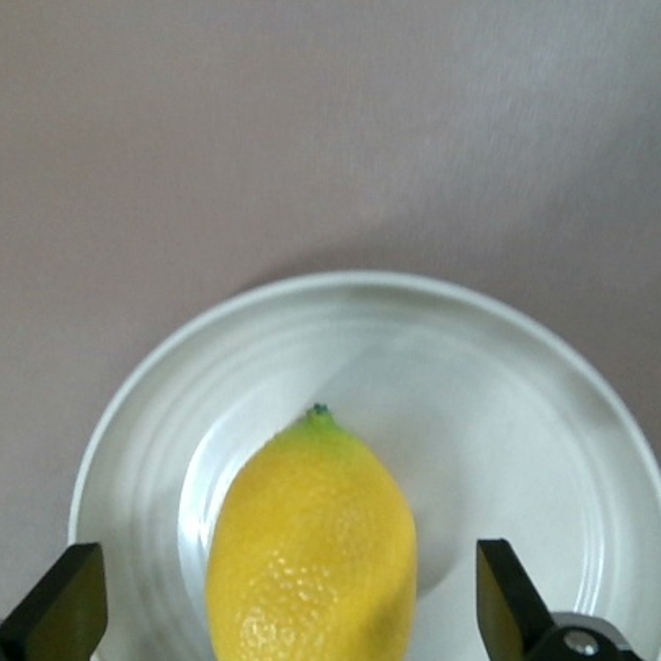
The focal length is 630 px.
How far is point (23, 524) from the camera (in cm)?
24.9
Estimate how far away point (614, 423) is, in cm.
20.8
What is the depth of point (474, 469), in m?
0.217
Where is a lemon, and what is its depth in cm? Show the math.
Pixel: (314, 550)
Opposite edges: (209, 557), (415, 557)
Span in the image = 415 - 209 = 206 px
Actual span: about 6.2 cm
Distance from the camera = focal length * actual span / span in the image = 630 * 6.2 / 206 = 19.0 cm
